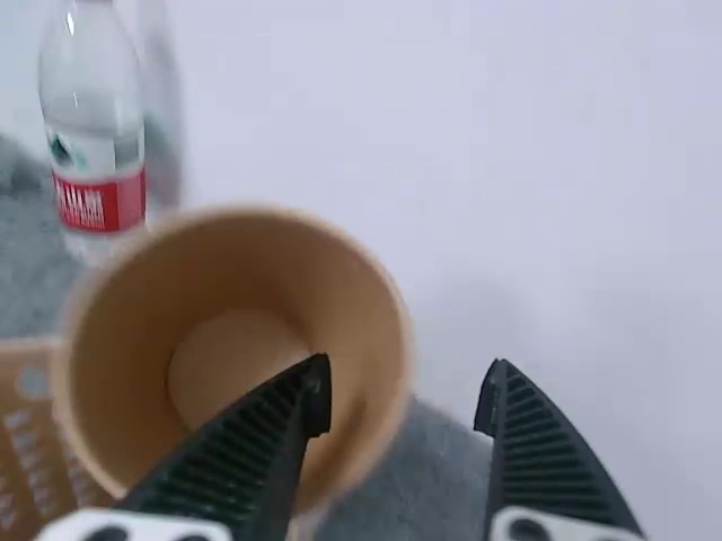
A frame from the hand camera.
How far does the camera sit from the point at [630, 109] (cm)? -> 24.7 cm
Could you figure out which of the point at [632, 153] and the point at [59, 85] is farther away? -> the point at [59, 85]
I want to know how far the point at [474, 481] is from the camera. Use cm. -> 33.9 cm
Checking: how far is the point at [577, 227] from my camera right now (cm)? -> 28.1 cm
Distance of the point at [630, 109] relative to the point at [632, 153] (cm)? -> 2.1 cm
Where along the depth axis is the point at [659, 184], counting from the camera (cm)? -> 25.2 cm
